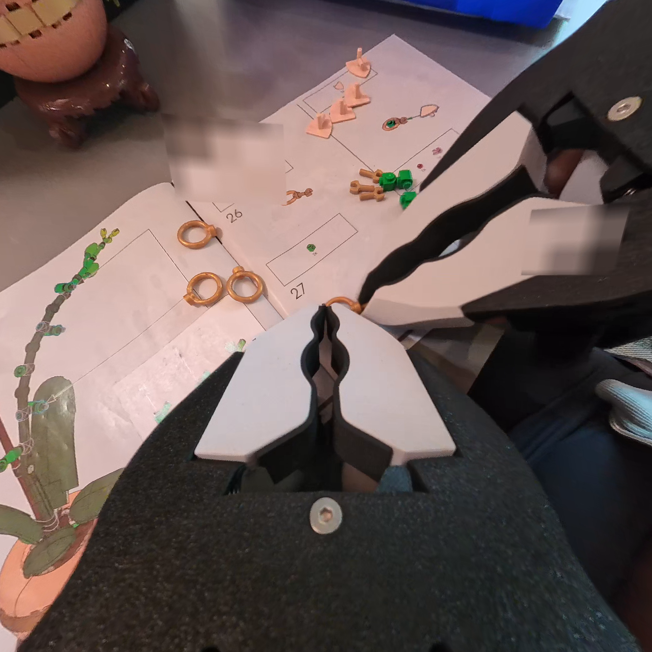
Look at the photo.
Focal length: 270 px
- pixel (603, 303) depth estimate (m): 0.068
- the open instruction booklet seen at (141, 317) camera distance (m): 0.152
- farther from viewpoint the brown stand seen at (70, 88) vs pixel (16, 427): brown stand seen at (70, 88)
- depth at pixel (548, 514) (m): 0.053
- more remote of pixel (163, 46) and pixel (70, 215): pixel (163, 46)
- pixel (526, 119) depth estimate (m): 0.095
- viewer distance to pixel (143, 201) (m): 0.171
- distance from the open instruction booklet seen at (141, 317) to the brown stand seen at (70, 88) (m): 0.151
